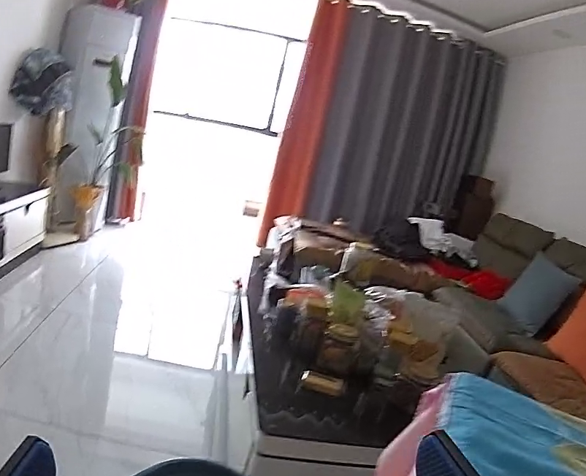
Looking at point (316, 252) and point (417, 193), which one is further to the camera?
point (417, 193)

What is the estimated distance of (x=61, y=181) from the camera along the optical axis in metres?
3.00

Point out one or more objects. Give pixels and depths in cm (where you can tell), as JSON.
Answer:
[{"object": "glossy white tiled floor", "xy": [55, 366], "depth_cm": 148.7}, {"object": "bright window", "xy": [223, 74]}]

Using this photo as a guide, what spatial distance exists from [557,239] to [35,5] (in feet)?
12.14

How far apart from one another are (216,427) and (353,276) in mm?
844

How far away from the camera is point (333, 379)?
40.82 inches

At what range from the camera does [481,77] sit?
3788 mm

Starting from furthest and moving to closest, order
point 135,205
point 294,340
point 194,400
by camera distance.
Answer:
1. point 135,205
2. point 194,400
3. point 294,340

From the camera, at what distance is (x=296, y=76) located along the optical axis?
11.884 ft

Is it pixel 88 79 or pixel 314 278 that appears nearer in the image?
pixel 314 278

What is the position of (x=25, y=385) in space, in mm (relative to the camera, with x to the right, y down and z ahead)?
(-932, 493, 1312)

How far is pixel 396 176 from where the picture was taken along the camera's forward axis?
391.2 cm

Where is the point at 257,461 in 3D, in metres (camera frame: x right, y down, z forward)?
(-0.063, 0.444, 0.818)

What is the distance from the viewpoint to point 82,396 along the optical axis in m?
1.37

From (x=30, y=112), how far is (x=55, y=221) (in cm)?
85.4

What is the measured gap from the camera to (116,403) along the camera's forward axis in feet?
4.59

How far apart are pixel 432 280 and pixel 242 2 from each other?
2.86m

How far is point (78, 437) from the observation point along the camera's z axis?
1.16 metres
